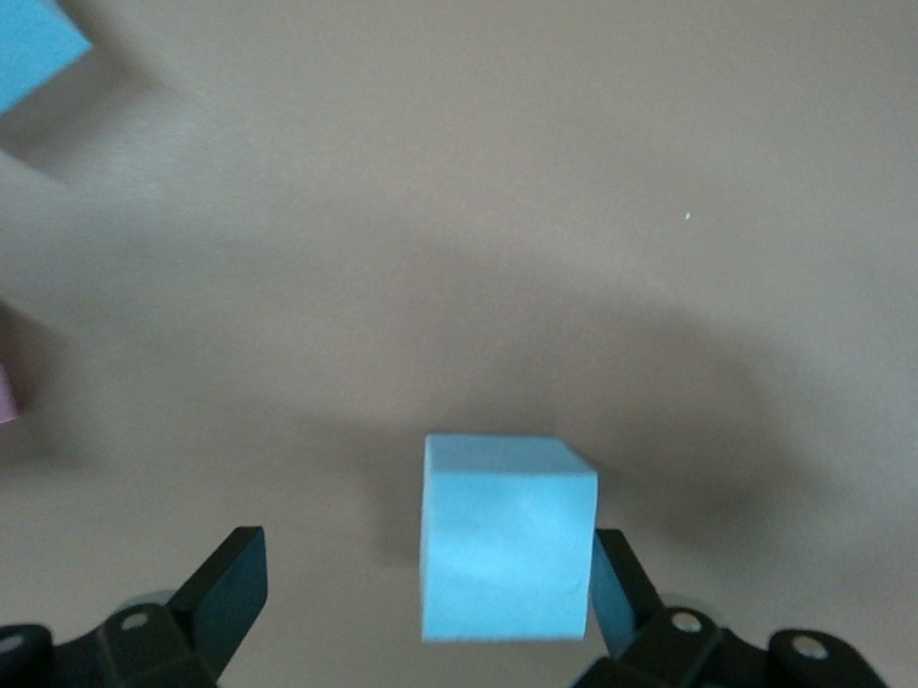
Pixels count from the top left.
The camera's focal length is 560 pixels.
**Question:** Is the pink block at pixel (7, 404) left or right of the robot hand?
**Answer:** Left.

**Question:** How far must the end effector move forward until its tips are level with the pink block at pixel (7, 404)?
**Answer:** 2.7 inches.

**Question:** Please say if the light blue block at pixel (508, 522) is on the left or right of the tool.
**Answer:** Right.

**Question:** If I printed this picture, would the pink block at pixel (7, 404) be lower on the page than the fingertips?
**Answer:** No.

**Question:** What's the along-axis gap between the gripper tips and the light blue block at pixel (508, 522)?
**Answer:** 1.0 inches.

